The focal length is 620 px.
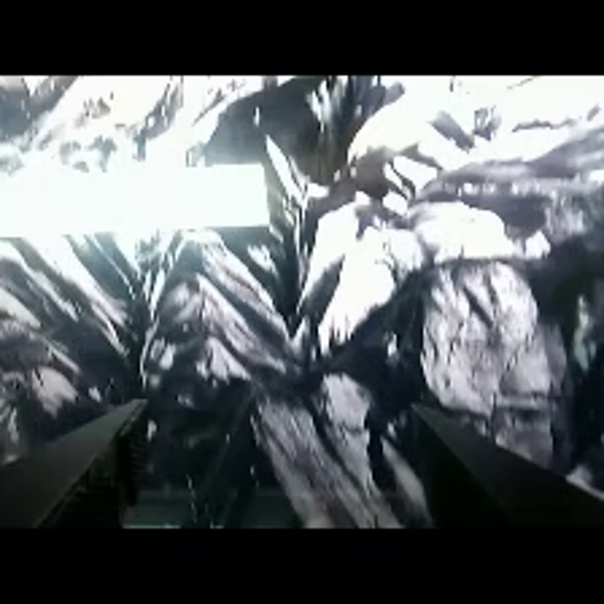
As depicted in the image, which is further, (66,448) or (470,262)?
(470,262)

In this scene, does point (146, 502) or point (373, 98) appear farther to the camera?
point (146, 502)

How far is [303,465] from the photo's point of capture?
1.211 ft

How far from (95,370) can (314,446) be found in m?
0.137

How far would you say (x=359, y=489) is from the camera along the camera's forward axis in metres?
0.368

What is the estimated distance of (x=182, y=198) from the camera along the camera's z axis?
1.034ft

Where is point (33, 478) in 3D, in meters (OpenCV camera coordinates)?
(-0.042, 0.026, 0.114)

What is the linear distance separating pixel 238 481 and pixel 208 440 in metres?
0.033

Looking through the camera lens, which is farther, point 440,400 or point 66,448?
point 440,400

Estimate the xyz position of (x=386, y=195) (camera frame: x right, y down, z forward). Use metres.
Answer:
(0.060, -0.067, 0.296)

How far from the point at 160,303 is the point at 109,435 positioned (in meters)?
0.209

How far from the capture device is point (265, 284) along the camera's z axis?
325 millimetres

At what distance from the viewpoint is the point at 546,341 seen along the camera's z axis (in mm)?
309

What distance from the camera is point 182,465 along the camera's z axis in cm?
38.7

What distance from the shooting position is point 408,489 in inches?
14.21

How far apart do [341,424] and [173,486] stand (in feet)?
0.392

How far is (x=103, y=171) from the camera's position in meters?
0.318

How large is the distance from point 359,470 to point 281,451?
47 mm

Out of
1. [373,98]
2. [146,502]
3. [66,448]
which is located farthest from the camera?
[146,502]

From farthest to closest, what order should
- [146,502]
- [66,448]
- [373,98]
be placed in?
1. [146,502]
2. [373,98]
3. [66,448]

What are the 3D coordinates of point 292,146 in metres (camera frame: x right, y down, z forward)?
(0.014, -0.090, 0.295)

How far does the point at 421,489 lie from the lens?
0.359 m

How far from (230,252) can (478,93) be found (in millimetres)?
137
